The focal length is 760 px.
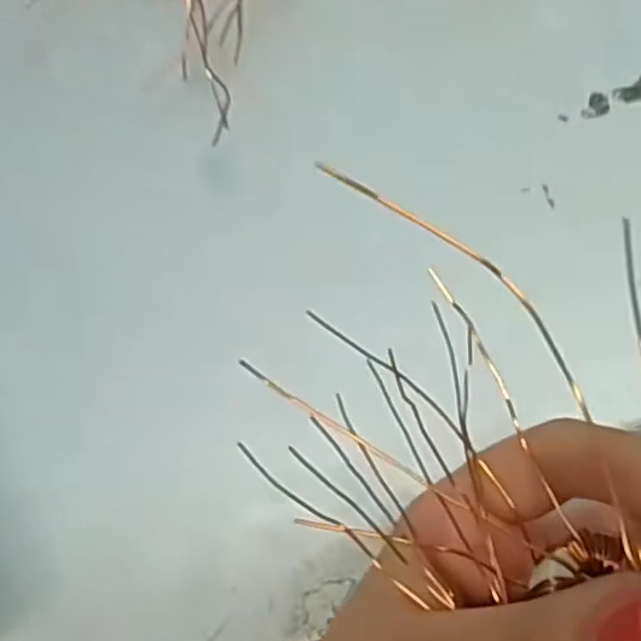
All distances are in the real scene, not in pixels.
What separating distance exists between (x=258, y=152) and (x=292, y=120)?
0.62 inches

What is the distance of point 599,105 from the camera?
248 millimetres

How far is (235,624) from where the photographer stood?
0.237 metres

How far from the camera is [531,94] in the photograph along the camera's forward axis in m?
0.255

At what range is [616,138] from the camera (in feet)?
0.798

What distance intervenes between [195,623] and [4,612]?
6.2 centimetres

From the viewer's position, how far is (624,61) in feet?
0.820

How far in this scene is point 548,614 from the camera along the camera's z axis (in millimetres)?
112

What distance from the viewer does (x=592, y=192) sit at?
24.1cm

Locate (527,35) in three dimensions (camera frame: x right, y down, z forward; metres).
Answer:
(0.070, -0.092, 0.260)

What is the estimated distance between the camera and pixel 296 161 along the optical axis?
0.267m

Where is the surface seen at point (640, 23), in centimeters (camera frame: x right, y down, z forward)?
(10.5, -9.5, 25.2)

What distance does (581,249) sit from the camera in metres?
0.236

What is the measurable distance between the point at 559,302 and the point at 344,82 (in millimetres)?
104

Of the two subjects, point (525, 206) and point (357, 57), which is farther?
point (357, 57)

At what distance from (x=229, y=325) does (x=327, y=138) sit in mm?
70

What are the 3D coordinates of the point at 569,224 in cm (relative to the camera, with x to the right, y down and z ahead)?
(8.0, -3.0, 24.0)

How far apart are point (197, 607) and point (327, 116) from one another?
0.542 ft

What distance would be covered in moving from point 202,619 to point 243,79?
176 millimetres
